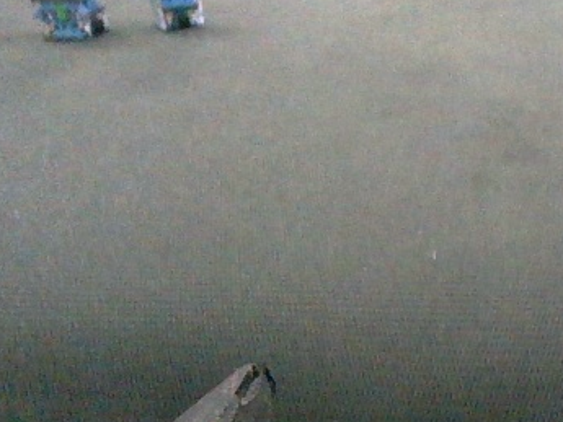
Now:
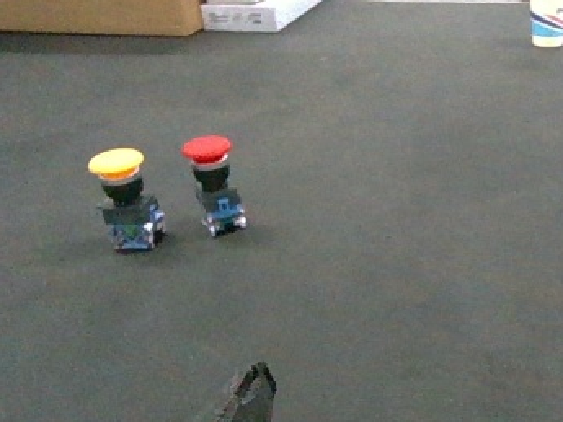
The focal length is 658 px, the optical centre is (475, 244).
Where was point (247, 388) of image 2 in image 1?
on the gripper
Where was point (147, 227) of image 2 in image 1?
[83, 10]
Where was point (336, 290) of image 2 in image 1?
[306, 63]
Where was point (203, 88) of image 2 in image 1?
out of view
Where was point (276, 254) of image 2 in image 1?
[237, 42]
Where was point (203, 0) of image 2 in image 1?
out of view
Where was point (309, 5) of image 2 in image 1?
out of view
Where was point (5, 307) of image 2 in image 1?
out of view
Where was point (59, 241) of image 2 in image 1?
out of view
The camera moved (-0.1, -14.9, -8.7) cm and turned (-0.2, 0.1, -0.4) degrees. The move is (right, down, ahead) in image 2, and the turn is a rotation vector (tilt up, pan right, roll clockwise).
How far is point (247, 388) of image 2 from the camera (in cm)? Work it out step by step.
Match in image 1: it moves with the camera, so can't triangulate
Estimated depth ≈ 9.0 cm
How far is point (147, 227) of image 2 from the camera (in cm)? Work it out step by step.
Match in image 1: (83, 10)
Lens distortion: small
Corrected for the turn = (83, 10) rotated by (0.2, -0.1, 0.4) degrees = (83, 4)
Shift in y = 4 − 227 = -223 px
Pixels from centre = 4 − 244 = -240 px
Depth = (focal length × move down − pixels from centre × move ahead) ÷ shift = (658 × (-14.9) − (-240) × (-8.7)) ÷ (-223) = (-9804.2 − 2088) ÷ (-223) = -11892.2 ÷ (-223) = 53.3 cm
